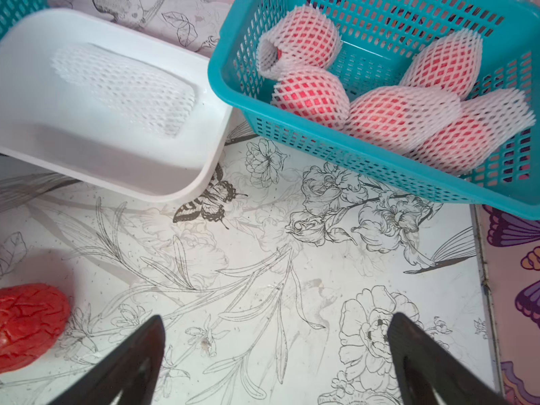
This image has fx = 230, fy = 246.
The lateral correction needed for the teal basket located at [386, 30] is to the right.
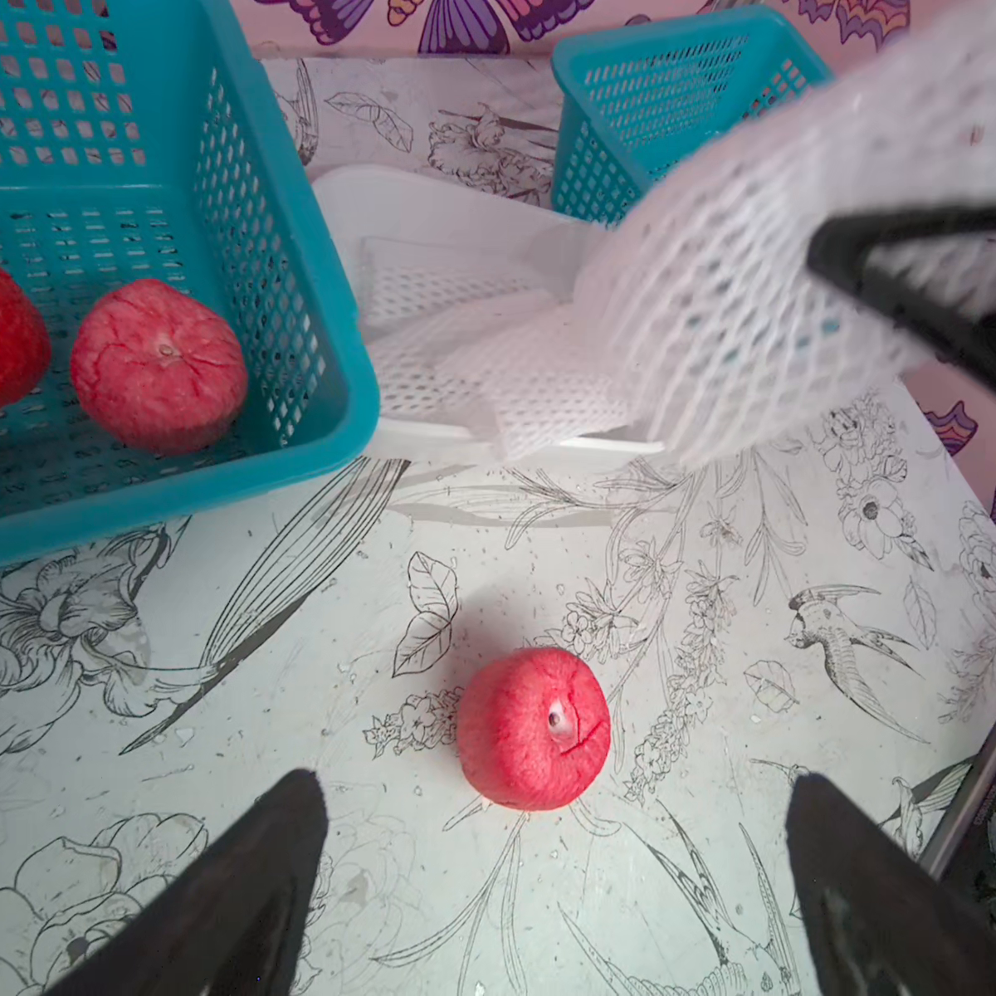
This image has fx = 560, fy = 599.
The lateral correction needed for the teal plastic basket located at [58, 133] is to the left.
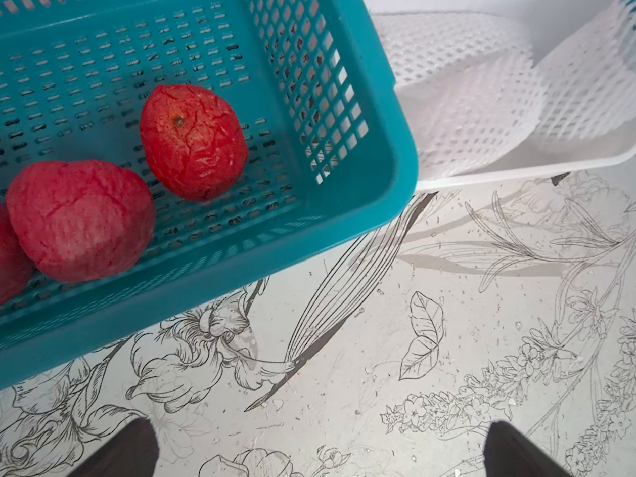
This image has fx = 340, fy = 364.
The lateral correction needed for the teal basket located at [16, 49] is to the left.
